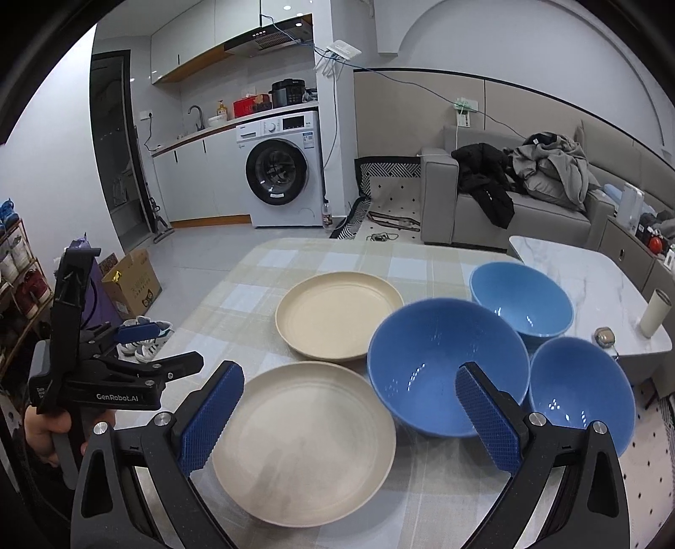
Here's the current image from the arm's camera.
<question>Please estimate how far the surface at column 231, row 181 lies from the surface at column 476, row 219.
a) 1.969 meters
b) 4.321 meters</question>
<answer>a</answer>
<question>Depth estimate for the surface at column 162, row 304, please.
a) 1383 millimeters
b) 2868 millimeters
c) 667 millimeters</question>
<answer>a</answer>
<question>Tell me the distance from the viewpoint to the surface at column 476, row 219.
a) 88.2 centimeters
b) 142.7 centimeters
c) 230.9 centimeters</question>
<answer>b</answer>
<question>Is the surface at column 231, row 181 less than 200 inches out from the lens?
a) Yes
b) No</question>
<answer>a</answer>
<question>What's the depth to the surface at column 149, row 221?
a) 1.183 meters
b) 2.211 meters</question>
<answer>b</answer>
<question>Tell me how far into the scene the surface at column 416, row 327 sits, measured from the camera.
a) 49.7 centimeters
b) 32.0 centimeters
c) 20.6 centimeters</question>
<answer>b</answer>
